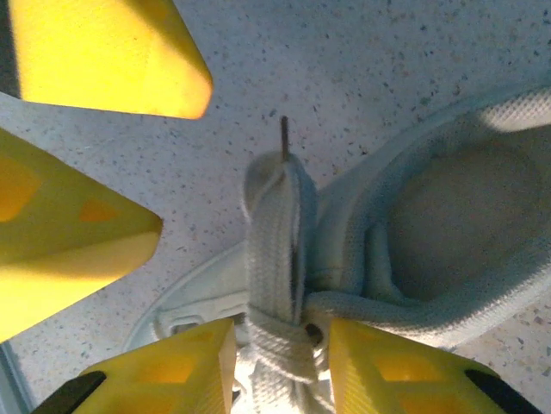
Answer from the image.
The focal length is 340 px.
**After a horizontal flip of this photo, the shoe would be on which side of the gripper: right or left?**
left

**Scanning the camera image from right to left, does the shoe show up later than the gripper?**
no

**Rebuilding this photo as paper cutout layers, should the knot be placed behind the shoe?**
no

